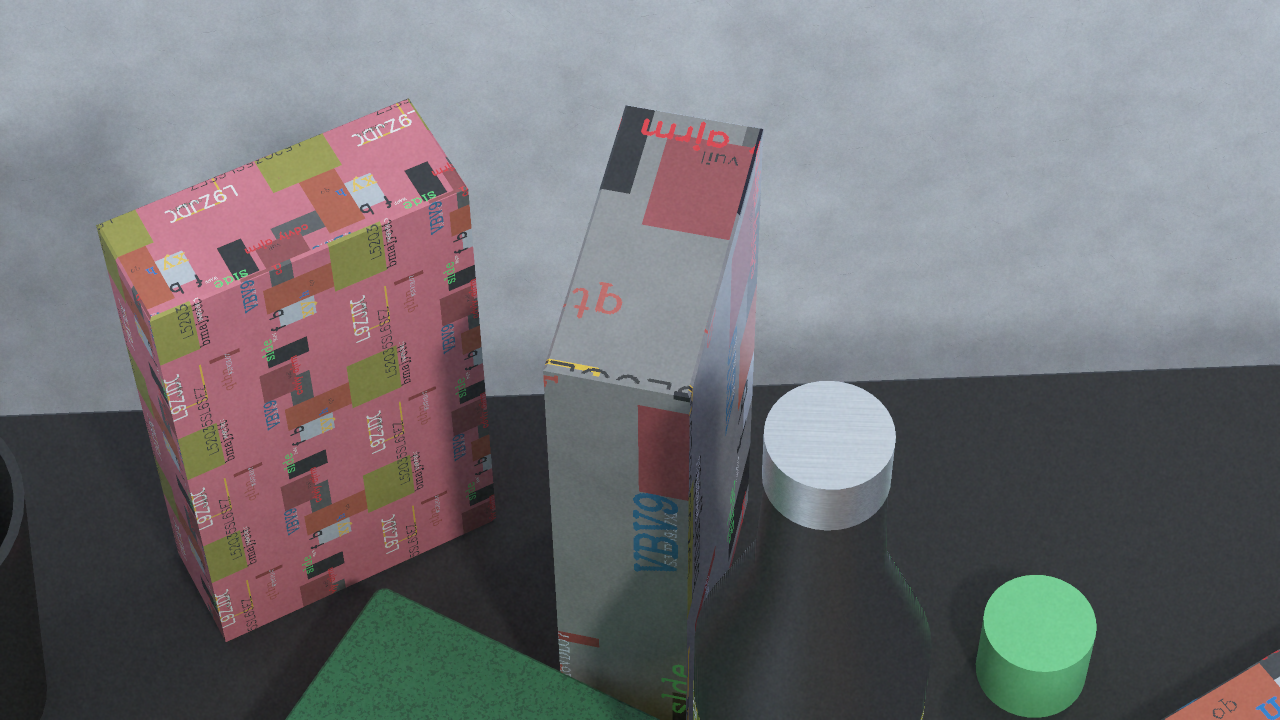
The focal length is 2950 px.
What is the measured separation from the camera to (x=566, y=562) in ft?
2.669

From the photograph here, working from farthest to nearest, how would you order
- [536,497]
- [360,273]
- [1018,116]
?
1. [1018,116]
2. [536,497]
3. [360,273]

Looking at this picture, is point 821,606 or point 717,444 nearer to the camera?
point 821,606

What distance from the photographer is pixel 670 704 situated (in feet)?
2.837

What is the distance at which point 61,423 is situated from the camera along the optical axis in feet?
3.132

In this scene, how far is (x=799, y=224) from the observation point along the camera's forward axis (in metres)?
1.409

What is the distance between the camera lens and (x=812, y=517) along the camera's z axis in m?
0.672

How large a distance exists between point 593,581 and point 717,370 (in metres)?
0.076

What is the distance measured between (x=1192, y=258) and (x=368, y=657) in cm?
69.4

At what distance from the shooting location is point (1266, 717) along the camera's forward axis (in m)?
0.862

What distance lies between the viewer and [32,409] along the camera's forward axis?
4.935 ft

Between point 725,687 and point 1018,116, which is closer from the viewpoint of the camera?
point 725,687

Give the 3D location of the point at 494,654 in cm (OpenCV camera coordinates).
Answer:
(-4.3, 8.6, 86.1)

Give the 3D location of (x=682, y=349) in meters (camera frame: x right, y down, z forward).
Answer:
(0.011, -0.003, 0.744)

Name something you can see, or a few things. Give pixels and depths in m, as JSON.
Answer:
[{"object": "cylinder", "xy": [1035, 645], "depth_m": 0.872}]

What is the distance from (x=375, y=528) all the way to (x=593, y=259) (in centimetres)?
17.3

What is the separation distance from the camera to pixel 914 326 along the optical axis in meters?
1.480

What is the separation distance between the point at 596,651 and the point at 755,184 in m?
0.149
